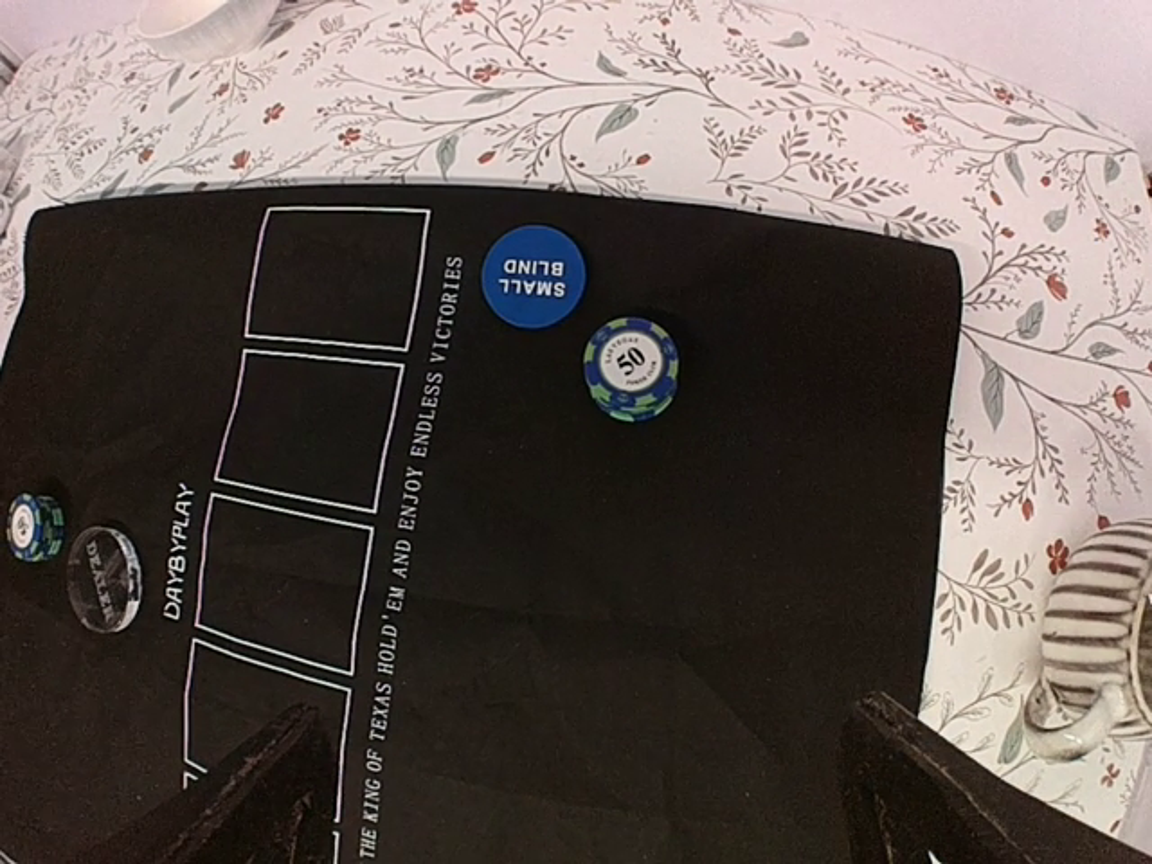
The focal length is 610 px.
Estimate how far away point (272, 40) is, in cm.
35.5
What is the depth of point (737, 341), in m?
0.269
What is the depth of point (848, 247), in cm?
26.5
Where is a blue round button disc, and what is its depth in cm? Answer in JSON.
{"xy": [533, 274], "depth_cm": 27.5}
